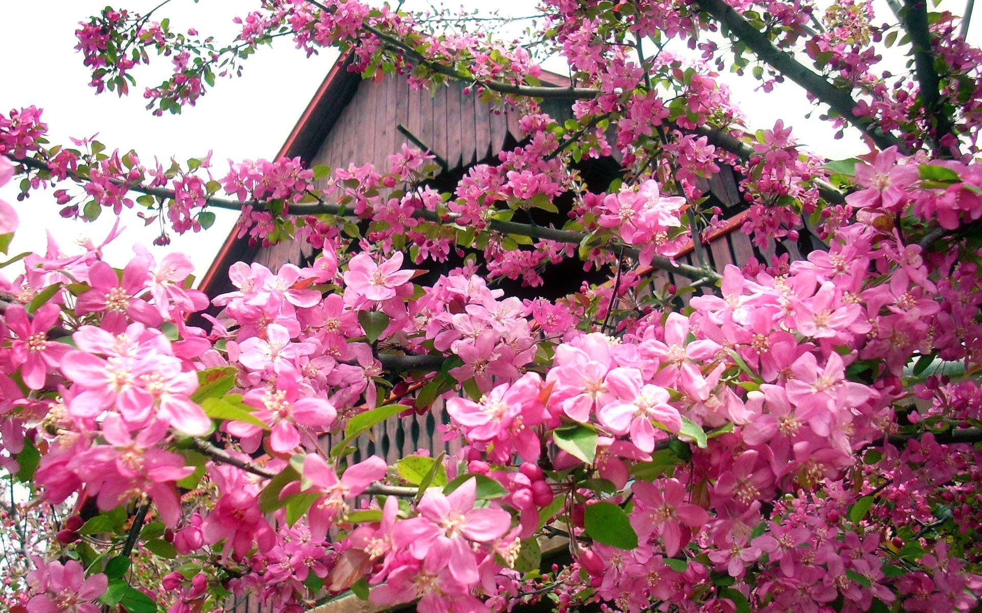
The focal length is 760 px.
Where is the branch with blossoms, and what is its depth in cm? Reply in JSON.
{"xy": [300, 208], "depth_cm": 120.2}
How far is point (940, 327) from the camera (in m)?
0.80
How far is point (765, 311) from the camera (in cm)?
71.8
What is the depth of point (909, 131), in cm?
104.9
